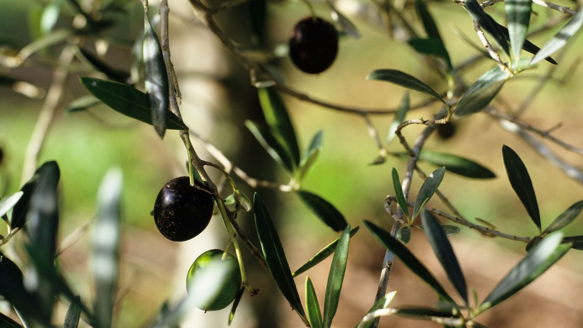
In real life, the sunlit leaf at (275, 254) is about 1.7 in long.
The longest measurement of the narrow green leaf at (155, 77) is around 1.5 in.
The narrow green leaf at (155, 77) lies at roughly 7.6 in from the camera.
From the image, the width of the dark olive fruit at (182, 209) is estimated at 0.7 in.
